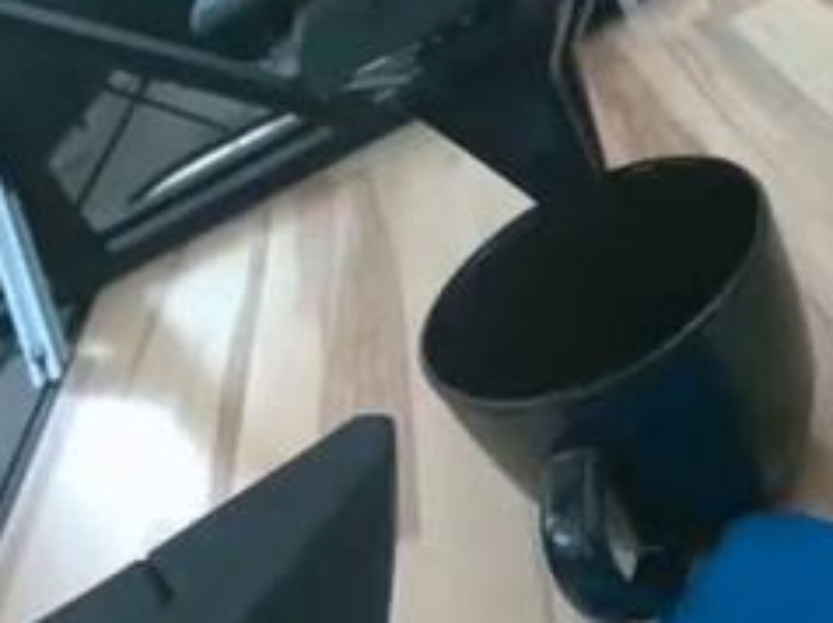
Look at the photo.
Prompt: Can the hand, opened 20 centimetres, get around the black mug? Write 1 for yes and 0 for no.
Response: 1

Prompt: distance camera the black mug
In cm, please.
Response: 39

